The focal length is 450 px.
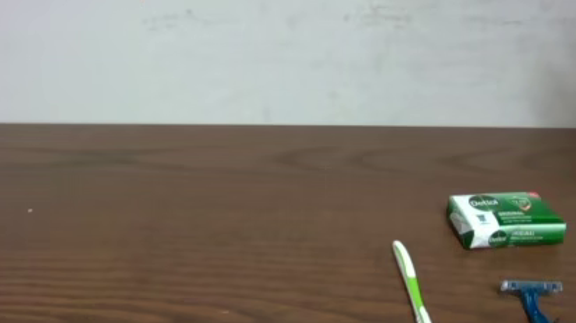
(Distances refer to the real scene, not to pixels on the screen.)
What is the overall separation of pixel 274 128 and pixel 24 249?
0.32 meters

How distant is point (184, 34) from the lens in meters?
0.57

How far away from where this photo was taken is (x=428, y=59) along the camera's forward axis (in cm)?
56.9

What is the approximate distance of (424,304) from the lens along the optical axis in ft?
1.06

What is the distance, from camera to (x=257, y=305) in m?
0.33

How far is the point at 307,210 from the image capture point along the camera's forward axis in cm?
43.9

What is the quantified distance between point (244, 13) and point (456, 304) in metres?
0.41

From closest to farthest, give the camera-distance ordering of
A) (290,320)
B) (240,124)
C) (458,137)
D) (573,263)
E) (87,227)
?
(290,320)
(573,263)
(87,227)
(458,137)
(240,124)

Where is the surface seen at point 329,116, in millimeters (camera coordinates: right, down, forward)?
(57, -60, 614)

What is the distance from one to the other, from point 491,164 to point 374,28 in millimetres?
215

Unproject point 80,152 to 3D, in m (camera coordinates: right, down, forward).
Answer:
(-0.248, -0.010, 0.562)

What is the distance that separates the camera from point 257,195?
465mm

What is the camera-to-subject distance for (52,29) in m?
0.58

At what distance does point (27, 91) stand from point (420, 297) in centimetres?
55.9

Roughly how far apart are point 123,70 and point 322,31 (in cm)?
25.7

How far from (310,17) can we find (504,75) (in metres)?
0.26

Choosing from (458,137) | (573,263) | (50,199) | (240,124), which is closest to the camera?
(573,263)

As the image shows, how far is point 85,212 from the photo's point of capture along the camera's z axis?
0.45 metres

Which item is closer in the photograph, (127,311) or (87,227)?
(127,311)

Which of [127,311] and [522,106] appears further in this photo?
[522,106]

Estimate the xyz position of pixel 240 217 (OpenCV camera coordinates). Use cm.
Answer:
(-4.4, 5.4, 43.0)

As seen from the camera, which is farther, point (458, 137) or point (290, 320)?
point (458, 137)

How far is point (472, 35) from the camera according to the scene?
21.72 inches
